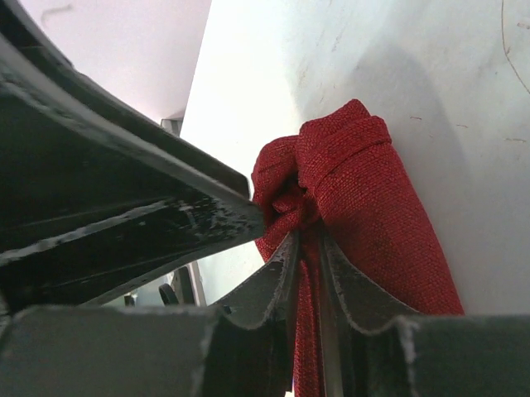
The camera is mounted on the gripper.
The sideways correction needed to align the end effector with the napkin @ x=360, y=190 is 0.016 m to the right.
